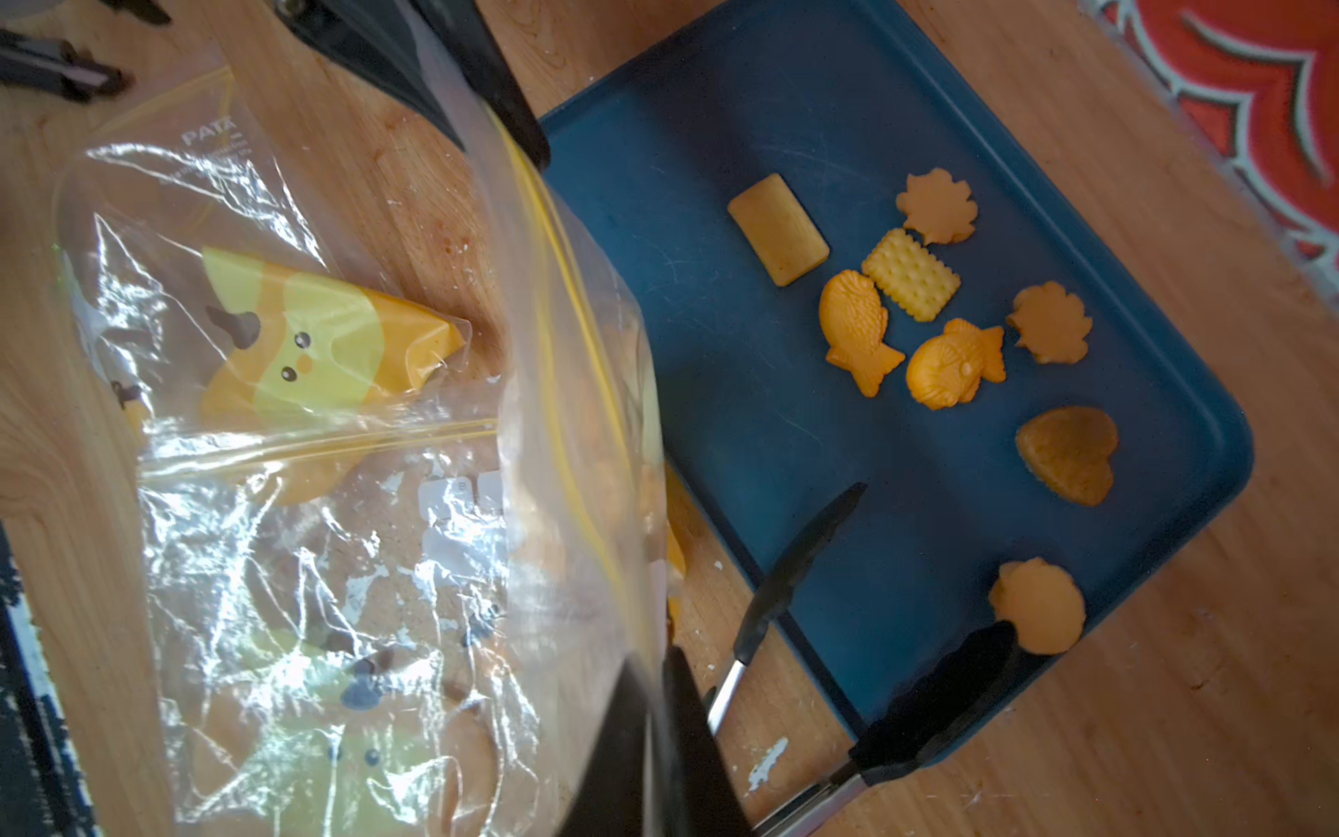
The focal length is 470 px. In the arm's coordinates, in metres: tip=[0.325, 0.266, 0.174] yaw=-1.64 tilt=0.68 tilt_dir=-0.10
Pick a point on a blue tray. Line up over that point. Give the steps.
Blue tray: at (811, 91)
Spot straight below the gripper: (648, 580)
Gap right in the image ~ 0.097 m
Gap up in the image ~ 0.273 m
Image right, in the arm's axes = (cos(yaw), sin(yaw)) = (cos(-1.64), sin(-1.64)) = (-0.069, -0.998)
Image up, in the arm's axes = (-sin(yaw), cos(yaw)) = (0.998, -0.069)
Move = gap right * image right + gap up * image up = 0.097 * (-0.069, -0.998) + 0.273 * (0.998, -0.069) = (0.266, -0.116) m
New position = tip + move = (0.325, 0.266) + (0.266, -0.116) = (0.591, 0.150) m
Distance to move = sqrt(0.266**2 + (-0.116)**2) = 0.290 m
Lined up to begin with (within 0.02 m)? 0.290 >= 0.02, so no
